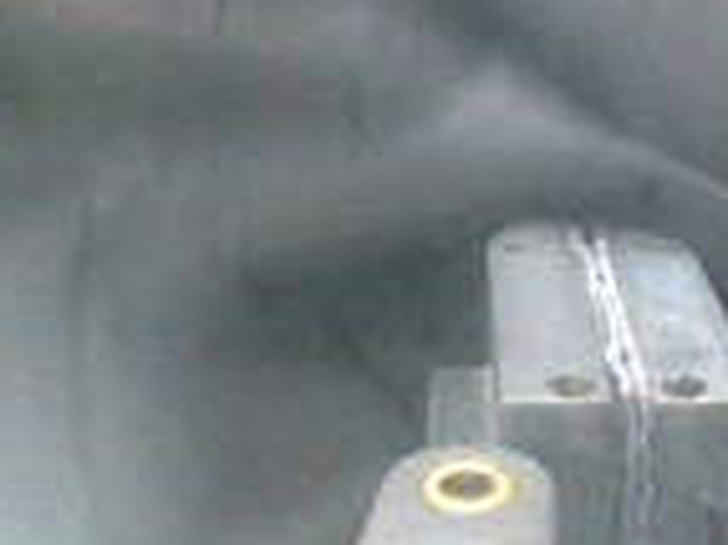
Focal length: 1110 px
| camera depth of the point at x=58, y=277 (mm) | 168 |
| camera depth of the point at x=552, y=410 (mm) | 80 |
| camera depth of the point at x=638, y=17 (mm) | 166 |
| camera depth of the point at x=694, y=338 (mm) | 88 |
| camera depth of the point at x=348, y=262 (mm) | 156 |
| camera depth of the point at x=28, y=353 (mm) | 164 |
| the point at x=552, y=410 to the point at x=694, y=338 dist (mm) | 16 |
